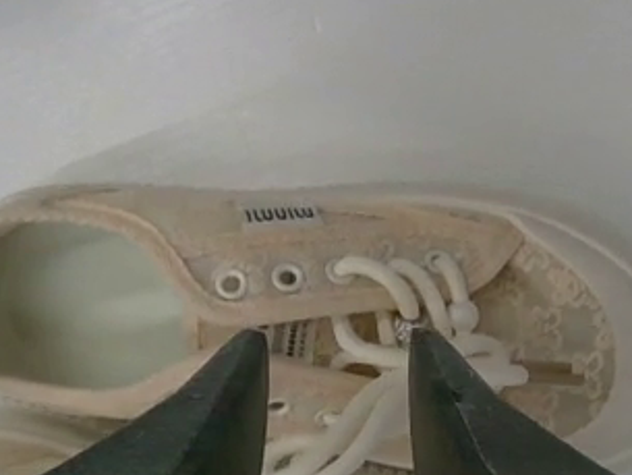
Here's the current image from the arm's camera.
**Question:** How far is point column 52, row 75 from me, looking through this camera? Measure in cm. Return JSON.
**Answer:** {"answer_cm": 31.9}

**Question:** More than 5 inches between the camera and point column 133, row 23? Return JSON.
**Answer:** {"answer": true}

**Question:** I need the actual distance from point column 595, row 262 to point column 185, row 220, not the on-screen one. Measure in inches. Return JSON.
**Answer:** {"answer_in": 4.9}

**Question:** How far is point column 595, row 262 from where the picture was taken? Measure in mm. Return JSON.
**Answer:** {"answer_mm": 247}

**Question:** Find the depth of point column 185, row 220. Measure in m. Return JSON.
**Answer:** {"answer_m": 0.237}

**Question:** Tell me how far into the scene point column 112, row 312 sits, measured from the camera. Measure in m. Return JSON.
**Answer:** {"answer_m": 0.277}

